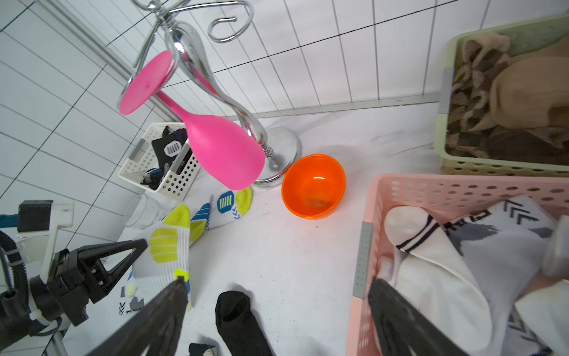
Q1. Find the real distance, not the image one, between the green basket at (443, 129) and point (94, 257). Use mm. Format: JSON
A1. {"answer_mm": 495}

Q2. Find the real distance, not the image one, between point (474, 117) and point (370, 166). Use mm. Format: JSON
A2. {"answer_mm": 148}

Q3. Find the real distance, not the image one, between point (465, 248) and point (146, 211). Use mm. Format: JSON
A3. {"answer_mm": 597}

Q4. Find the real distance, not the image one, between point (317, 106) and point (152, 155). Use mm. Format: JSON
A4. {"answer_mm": 614}

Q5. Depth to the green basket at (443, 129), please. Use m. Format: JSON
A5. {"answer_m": 0.253}

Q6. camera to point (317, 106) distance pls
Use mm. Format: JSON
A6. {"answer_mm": 523}

